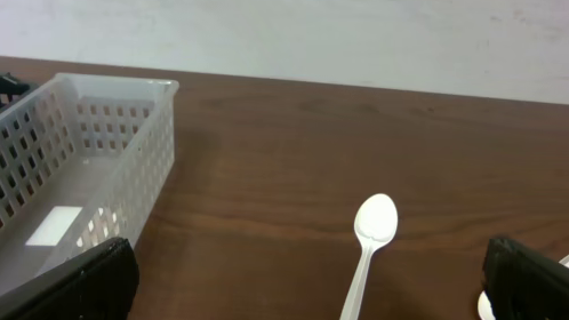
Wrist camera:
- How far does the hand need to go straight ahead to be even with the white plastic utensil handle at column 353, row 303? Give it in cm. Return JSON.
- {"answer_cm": 12.7}
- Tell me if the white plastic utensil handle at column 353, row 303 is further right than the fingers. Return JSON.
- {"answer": true}
